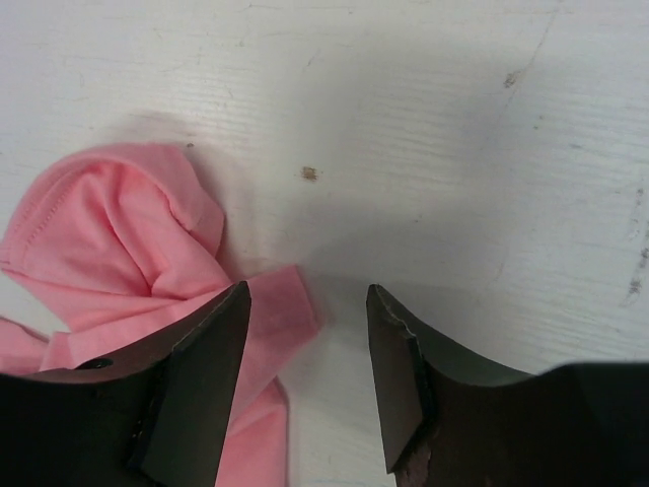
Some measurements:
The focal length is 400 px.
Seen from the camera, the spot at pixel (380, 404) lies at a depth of 12.1 cm.
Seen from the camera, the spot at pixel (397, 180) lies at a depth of 13.8 cm.
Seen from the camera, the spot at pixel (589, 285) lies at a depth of 12.4 cm.
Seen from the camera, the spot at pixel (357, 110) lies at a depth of 13.7 cm.
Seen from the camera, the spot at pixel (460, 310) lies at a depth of 14.1 cm.
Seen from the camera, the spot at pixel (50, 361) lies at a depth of 19.1 cm.
